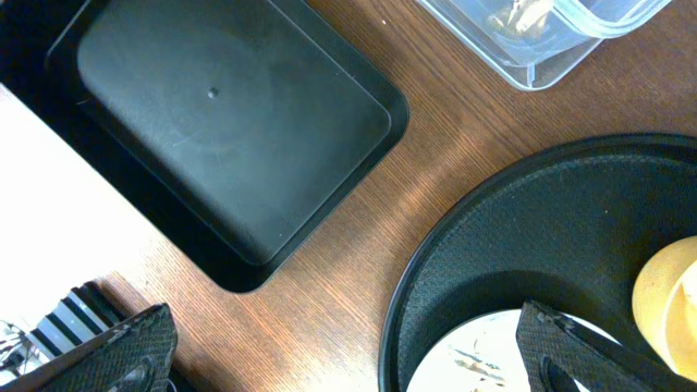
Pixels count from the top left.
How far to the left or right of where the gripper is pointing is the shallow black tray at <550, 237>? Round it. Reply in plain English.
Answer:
Roughly 16 centimeters to the right for the shallow black tray at <550, 237>.
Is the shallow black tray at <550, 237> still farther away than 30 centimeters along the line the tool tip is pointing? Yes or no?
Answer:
no
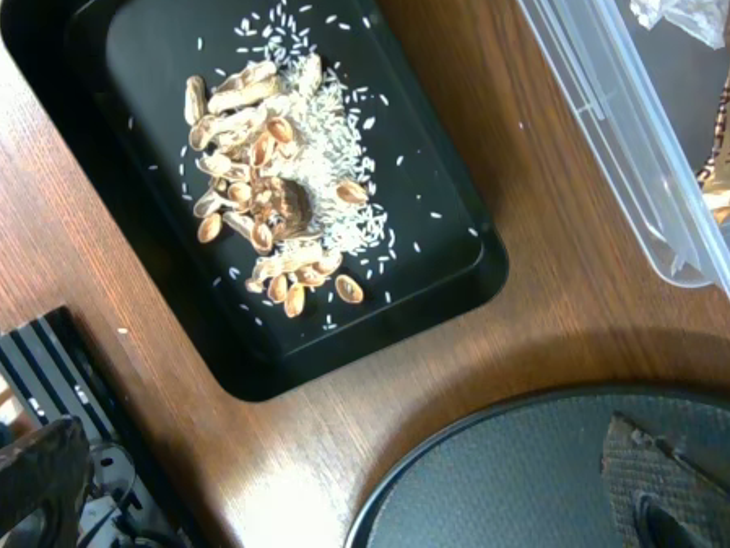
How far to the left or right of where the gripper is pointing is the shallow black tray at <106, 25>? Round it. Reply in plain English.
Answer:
Roughly 15 centimeters to the left for the shallow black tray at <106, 25>.
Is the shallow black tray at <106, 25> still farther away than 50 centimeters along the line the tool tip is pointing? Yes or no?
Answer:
no
